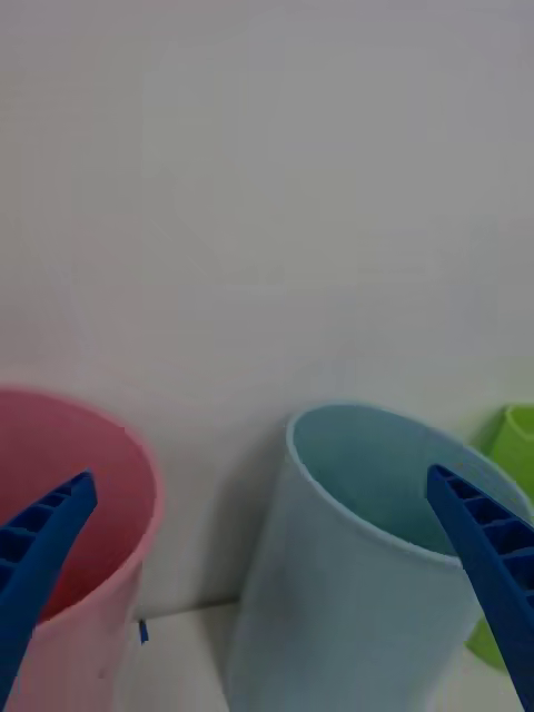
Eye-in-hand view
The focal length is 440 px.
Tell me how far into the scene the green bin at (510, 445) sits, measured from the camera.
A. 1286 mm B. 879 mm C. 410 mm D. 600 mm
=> C
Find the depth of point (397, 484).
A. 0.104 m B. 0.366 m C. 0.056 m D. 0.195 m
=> B
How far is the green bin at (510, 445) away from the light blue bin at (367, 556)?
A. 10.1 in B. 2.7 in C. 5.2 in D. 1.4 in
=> A
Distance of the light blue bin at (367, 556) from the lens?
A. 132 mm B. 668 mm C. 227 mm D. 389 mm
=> C
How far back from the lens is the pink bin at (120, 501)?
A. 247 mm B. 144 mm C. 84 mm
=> A
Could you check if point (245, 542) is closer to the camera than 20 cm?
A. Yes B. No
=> B
